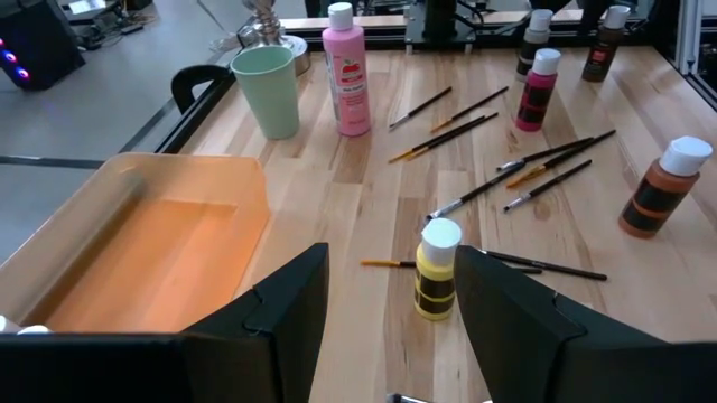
Sorting the image centre and the white cap at 688,152 by x descending, which comes first, the centre or the object?
A) the centre
B) the object
Answer: B
Should a hand pushing the white cap at 688,152 toward the gripper rest on its left side, camera's view?
A) no
B) yes
Answer: A
If the camera wanted to lean toward the bottle at 668,180, which way would it lean, left or right?
A) right
B) left
Answer: A
